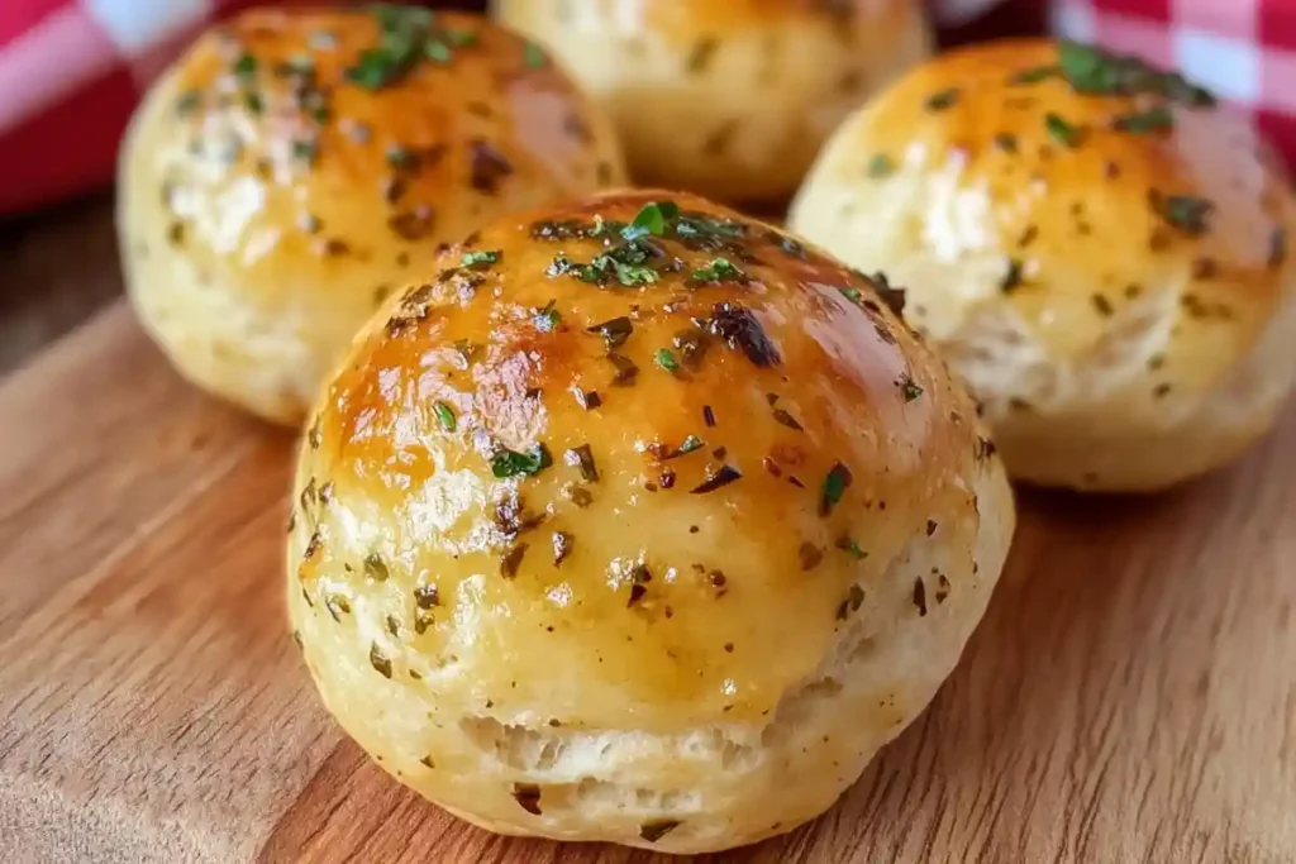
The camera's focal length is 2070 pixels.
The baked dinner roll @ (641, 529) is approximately 63 millimeters in width.
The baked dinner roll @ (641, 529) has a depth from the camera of 177 millimeters.
